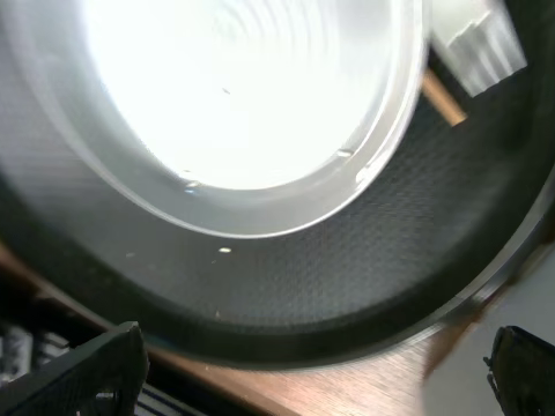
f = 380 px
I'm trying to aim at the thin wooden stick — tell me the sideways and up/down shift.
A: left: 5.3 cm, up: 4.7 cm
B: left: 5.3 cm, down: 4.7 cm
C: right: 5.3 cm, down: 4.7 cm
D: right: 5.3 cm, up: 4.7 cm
D
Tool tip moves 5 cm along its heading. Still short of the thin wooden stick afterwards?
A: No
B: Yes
B
